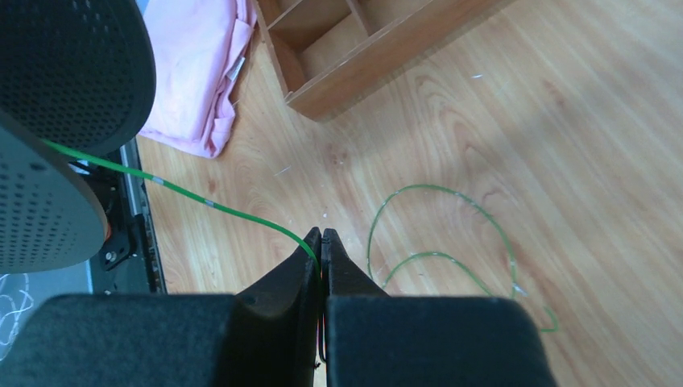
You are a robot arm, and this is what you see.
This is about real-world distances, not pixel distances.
- Based on this photo, what's the distance between point (420, 78) and point (449, 224)? Round it. Reply in plain English.
- A straight line from point (420, 78) to point (449, 224) would be 5 in long.
- Quick one: point (209, 261) or point (85, 83), which is farther out from the camera? Reply in plain English.
- Between point (209, 261) and point (85, 83), the one that lies farther from the camera is point (209, 261).
- What is the depth value of point (26, 230)? Round it. Reply in plain English.
- Point (26, 230) is at a depth of 4 in.
- Which is closer to where the photo was taken from, point (420, 78) or point (516, 191)? Reply in plain English.
- Weighing point (420, 78) against point (516, 191) for camera distance, the nearer is point (516, 191).
- Check whether the distance from the camera to point (449, 224) is below 22 in.
- yes
- Compute the depth of point (610, 311) in camera coordinates. Round it. Reply in plain English.
- The z-distance from the camera to point (610, 311) is 8 in.
- Please estimate how far point (209, 261) lies from point (26, 230). Round it. Reply in plain English.
- Going straight from point (209, 261) to point (26, 230) covers 12 in.
